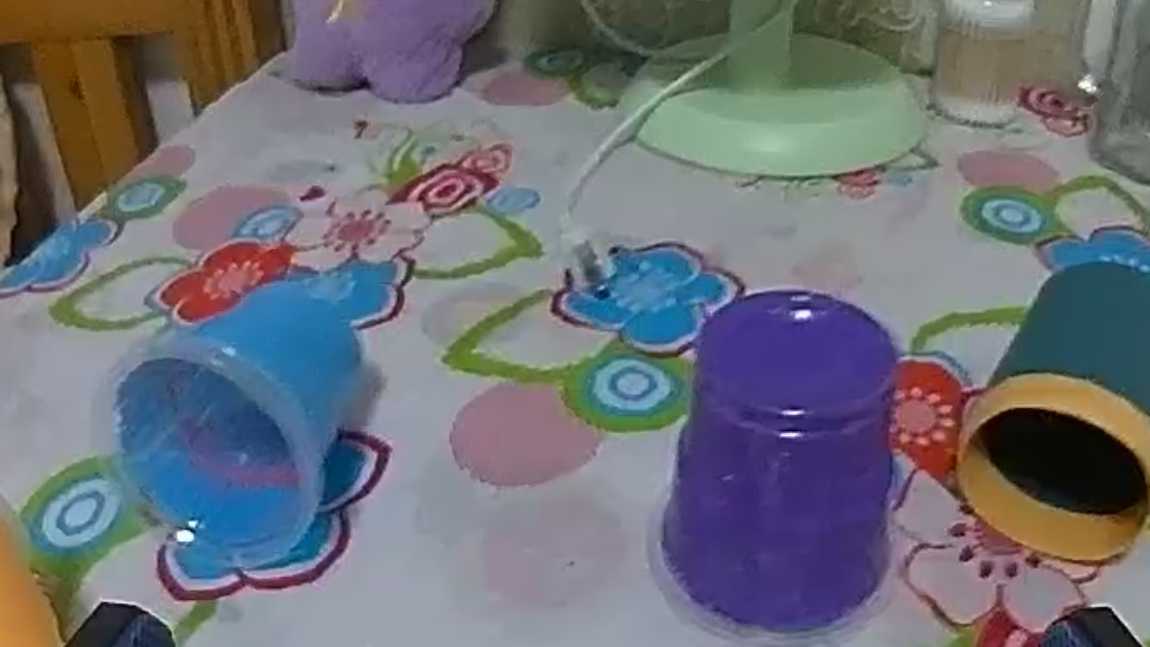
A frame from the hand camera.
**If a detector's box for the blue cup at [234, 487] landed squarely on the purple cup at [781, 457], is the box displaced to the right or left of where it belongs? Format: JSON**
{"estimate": "right"}

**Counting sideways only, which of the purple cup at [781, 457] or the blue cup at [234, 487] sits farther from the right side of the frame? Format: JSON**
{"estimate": "the blue cup"}

